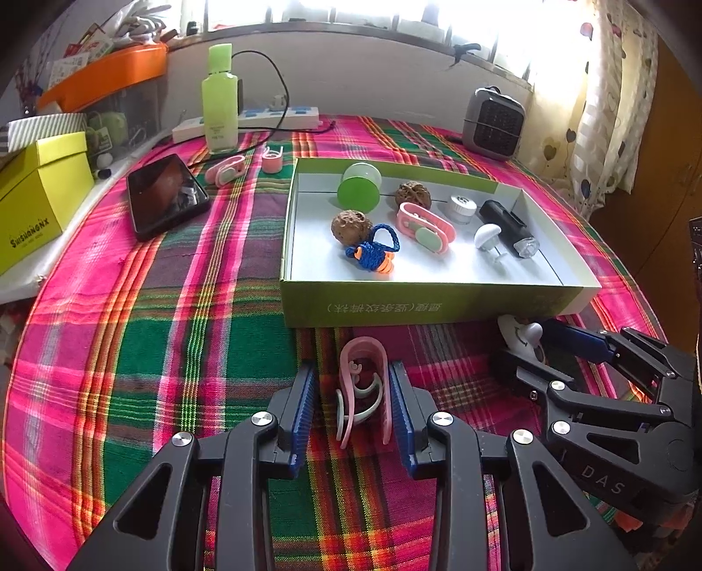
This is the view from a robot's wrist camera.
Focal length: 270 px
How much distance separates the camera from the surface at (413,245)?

197 mm

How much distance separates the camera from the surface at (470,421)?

118 mm

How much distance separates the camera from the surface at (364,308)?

132 mm

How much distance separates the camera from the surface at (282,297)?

121 mm

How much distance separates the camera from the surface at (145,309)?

135 mm

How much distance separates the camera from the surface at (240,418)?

109 mm

